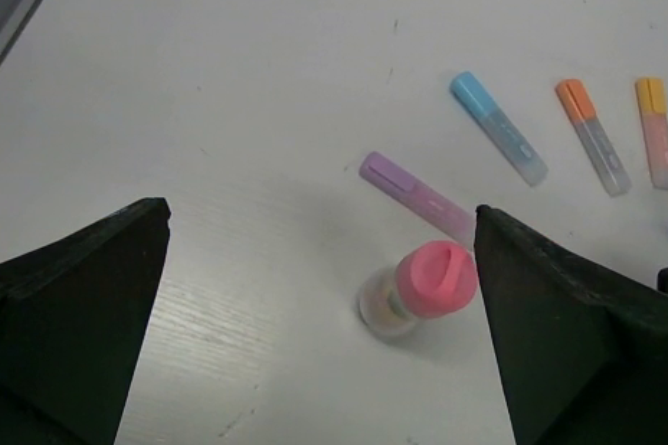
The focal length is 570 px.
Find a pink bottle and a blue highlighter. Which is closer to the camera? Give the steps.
Pink bottle: pixel (432, 284), depth ≈ 31.6 cm
Blue highlighter: pixel (467, 90), depth ≈ 51.0 cm
Comparison: 31.6 < 51.0
Closer: pink bottle
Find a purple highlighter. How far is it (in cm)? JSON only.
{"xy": [396, 183], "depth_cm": 46.0}
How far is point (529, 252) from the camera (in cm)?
10.7
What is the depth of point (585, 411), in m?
0.08
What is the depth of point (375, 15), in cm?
54.2
